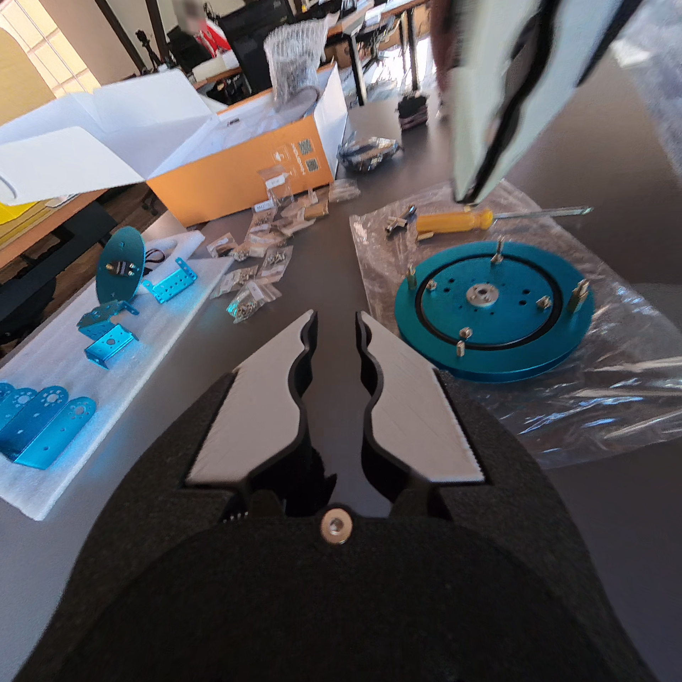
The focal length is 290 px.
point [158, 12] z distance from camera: 496.7 centimetres
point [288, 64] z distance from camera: 52.5 centimetres
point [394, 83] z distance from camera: 327.2 centimetres
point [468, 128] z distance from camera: 15.3 centimetres
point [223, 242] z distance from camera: 41.6 centimetres
